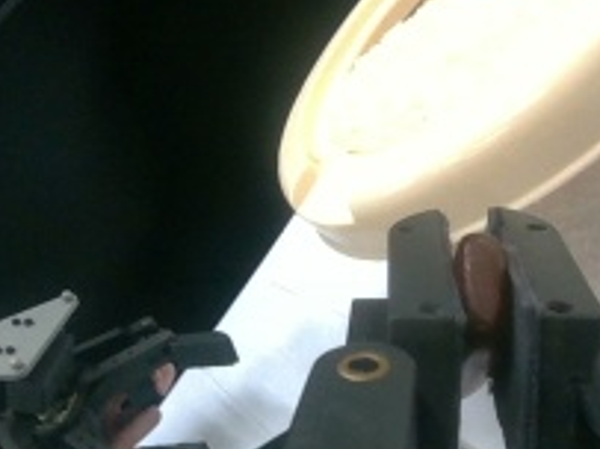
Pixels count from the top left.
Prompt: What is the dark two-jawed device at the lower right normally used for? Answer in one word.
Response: Gripping

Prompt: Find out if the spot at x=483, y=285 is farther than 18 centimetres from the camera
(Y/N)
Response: N

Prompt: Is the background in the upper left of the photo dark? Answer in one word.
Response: Yes

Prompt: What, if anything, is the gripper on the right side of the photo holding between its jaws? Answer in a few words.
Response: A reddish-brown, rounded object

